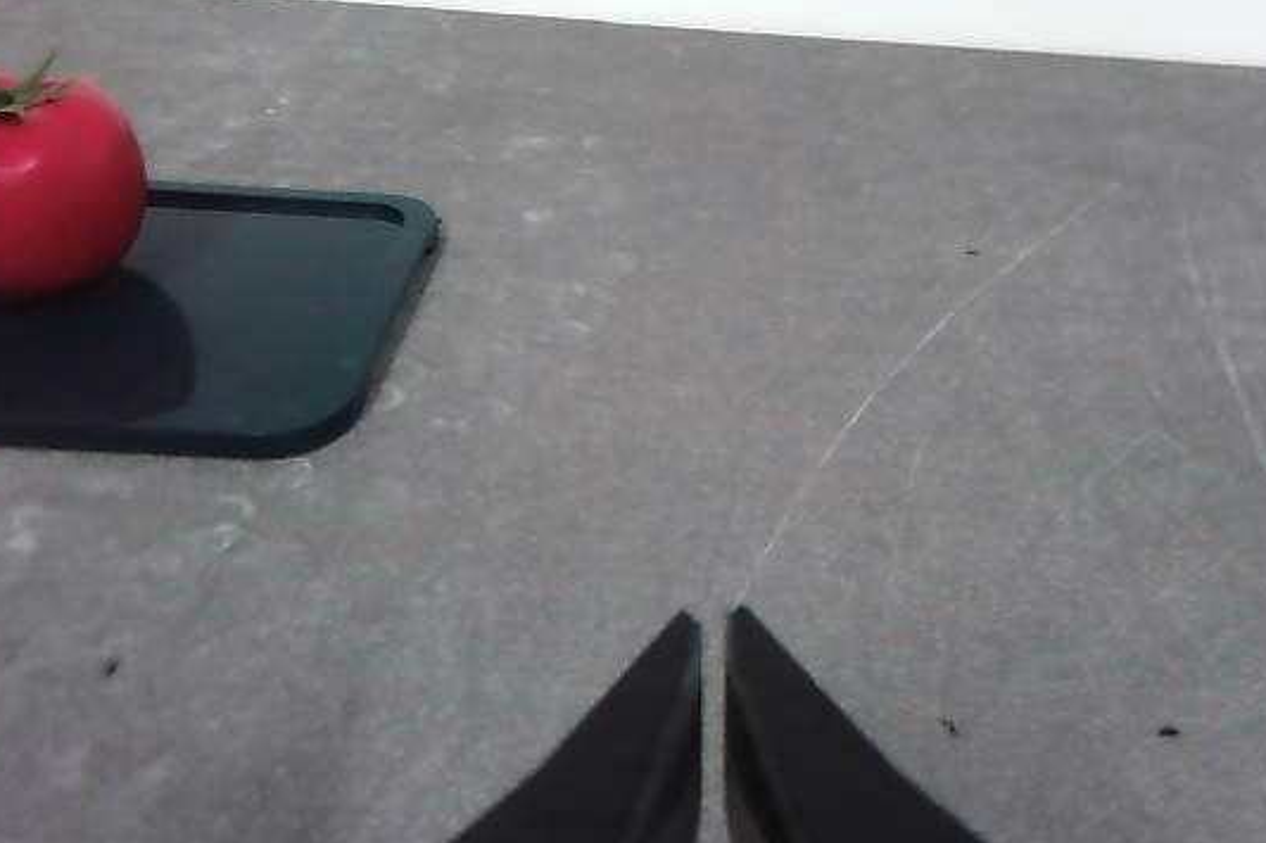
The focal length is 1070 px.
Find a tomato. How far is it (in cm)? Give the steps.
Location: (29, 184)
Endpoints: (39, 62), (39, 293)
Apparent size = 293 - 62 = 231 px
True size ~ 7.9 cm
Distance from the camera = focal length * true size / apparent size = 1070 * 7.9 / 231 = 36.6 cm
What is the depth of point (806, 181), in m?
0.51
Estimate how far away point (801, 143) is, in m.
0.55
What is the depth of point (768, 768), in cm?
8.8
